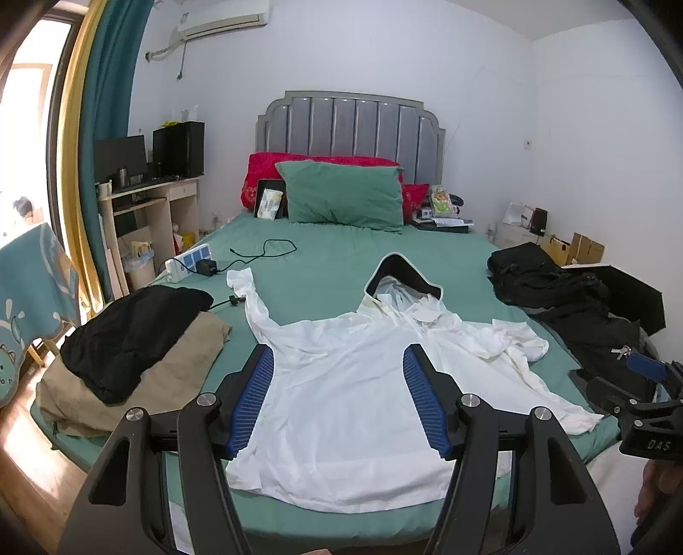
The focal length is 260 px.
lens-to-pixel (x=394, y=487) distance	241 mm
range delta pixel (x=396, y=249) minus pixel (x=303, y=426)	764 mm
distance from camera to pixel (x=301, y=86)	1632 mm
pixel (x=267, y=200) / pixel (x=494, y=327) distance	1358 mm
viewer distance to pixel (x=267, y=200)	1482 mm
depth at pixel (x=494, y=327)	555 mm
